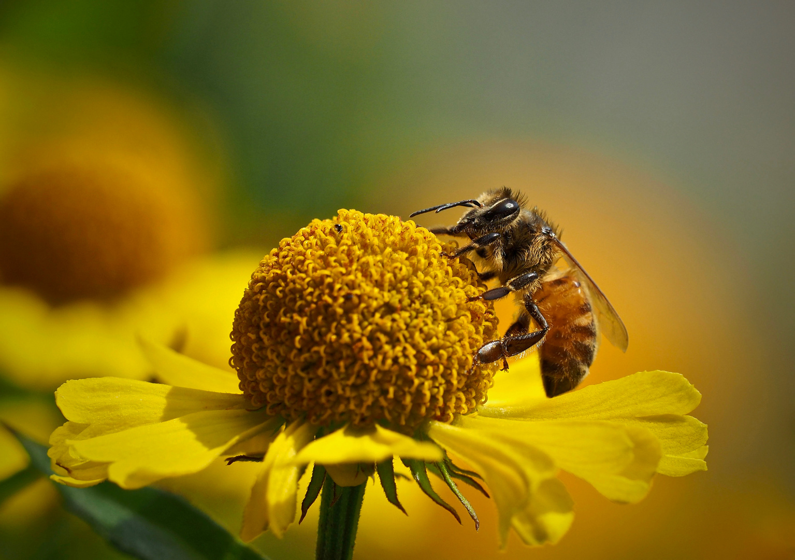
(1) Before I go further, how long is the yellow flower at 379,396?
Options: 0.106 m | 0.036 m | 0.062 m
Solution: 0.036 m
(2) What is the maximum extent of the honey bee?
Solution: 0.013 m
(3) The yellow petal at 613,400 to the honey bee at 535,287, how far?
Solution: 0.010 m
